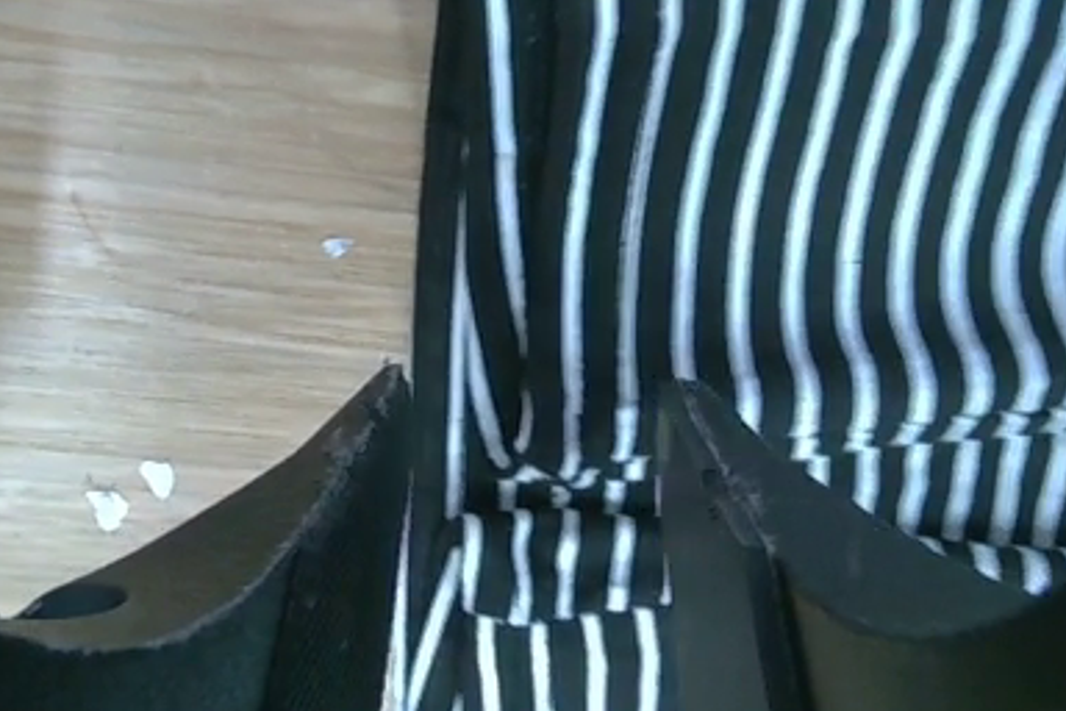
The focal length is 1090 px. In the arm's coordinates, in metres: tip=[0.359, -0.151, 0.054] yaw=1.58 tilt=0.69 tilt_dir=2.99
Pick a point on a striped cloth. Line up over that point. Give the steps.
Striped cloth: at (1028, 193)
Spot straight below the gripper: (518, 343)
Error right in the image ~ 0.090 m
Error up in the image ~ 0.023 m
Image right, in the arm's axes = (cos(yaw), sin(yaw)) = (cos(1.58), sin(1.58)) = (-0.009, 1.000)
Image up, in the arm's axes = (-sin(yaw), cos(yaw)) = (-1.000, -0.009)
Move = error right * image right + error up * image up = 0.090 * (-0.009, 1.000) + 0.023 * (-1.000, -0.009) = (-0.024, 0.090) m
Target = tip + move = (0.359, -0.151) + (-0.024, 0.090) = (0.335, -0.061) m
Distance to move = sqrt((-0.024)**2 + 0.090**2) = 0.093 m
Lined up to begin with (within 0.02 m)? 0.093 >= 0.02, so no
